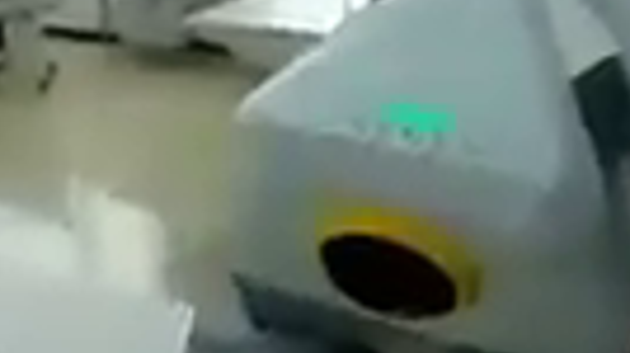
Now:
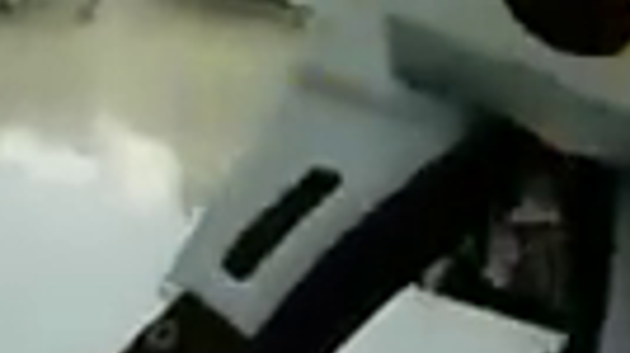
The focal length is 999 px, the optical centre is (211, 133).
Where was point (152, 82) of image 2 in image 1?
[123, 147]
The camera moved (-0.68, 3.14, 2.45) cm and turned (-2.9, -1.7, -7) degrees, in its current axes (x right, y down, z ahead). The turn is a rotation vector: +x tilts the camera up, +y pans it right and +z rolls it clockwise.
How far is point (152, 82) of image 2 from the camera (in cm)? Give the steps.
Match in image 1: (123, 147)
Lens distortion: small
Without the rotation = (123, 147) rotated by (2.9, 1.7, 7) degrees = (155, 88)
Shift in y = 88 - 82 = 6 px, too small to triangulate
Depth ~ 392.6 cm
